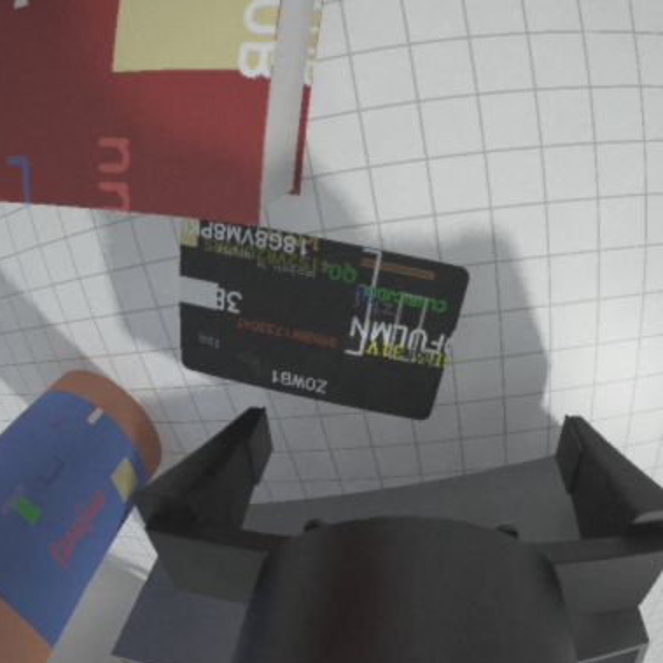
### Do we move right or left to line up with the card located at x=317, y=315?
left

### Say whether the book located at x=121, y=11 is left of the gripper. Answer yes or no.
yes

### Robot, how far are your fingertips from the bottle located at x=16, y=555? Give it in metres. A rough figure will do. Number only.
0.12

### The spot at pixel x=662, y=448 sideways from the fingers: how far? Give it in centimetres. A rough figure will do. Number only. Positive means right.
+10

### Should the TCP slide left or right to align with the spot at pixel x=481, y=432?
right

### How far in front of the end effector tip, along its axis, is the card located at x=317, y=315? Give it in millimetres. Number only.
13

